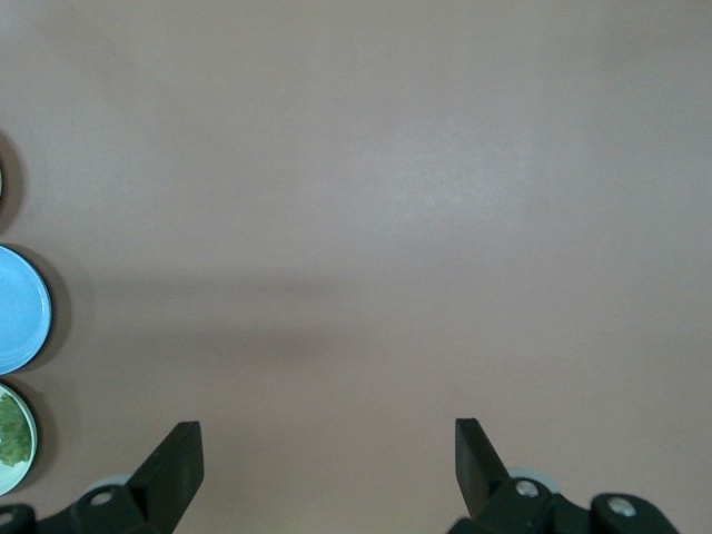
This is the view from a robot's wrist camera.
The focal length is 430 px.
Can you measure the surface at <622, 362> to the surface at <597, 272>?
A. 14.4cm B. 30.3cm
A.
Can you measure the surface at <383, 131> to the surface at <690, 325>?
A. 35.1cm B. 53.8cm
B.
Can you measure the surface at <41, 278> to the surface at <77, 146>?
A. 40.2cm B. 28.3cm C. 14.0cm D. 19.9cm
D.
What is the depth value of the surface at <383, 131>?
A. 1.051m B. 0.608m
B.
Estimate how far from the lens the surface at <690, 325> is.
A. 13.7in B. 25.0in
B.
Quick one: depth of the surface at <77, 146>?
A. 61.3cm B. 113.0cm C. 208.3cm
A.
